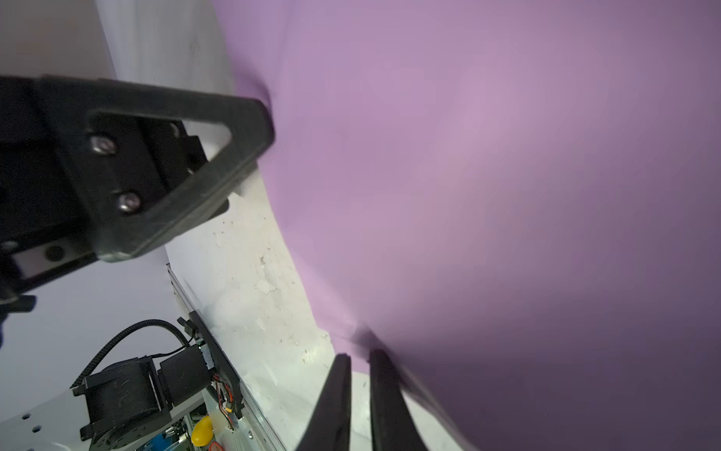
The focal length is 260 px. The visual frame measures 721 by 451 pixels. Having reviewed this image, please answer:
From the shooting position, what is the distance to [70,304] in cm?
51.6

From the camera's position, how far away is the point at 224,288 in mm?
270

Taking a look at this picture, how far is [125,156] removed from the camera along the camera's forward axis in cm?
10.1

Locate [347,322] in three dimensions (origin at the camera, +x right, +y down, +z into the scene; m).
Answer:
(-0.006, 0.041, 0.119)

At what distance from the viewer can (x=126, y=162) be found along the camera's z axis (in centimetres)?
10.1

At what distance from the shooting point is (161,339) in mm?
632

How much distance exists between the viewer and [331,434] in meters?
0.062

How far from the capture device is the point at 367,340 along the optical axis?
11.0 cm

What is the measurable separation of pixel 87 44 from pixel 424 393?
0.697m

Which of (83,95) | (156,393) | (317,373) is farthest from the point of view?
(156,393)

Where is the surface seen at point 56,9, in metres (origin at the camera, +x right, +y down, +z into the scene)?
(-0.496, -0.330, 0.406)

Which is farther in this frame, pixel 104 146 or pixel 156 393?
pixel 156 393

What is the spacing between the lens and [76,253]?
10.2cm

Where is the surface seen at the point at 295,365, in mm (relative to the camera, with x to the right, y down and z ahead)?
(-45, 90, 181)

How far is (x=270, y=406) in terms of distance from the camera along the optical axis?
0.828 feet

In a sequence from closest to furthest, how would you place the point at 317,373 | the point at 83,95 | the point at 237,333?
the point at 83,95 < the point at 317,373 < the point at 237,333

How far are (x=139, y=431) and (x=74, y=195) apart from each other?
0.361 metres

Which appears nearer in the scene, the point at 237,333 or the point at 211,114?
the point at 211,114

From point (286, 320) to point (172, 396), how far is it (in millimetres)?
306

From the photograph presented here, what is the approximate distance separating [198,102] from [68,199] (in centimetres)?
6.3

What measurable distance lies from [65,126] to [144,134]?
2.4cm

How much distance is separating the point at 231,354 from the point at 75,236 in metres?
0.268

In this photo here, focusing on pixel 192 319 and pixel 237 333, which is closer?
pixel 237 333
